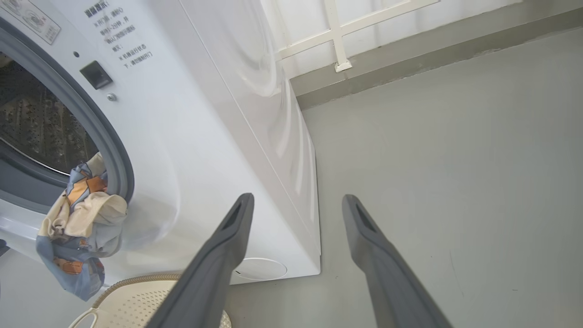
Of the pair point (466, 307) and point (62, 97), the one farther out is point (466, 307).
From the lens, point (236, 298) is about 47.2 cm away.
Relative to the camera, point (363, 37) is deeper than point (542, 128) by 44.1 cm.
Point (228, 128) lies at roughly 21.9 cm from the camera.
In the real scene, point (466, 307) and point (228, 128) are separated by 42.0 cm, point to point.
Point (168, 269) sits 42.6 cm from the camera.
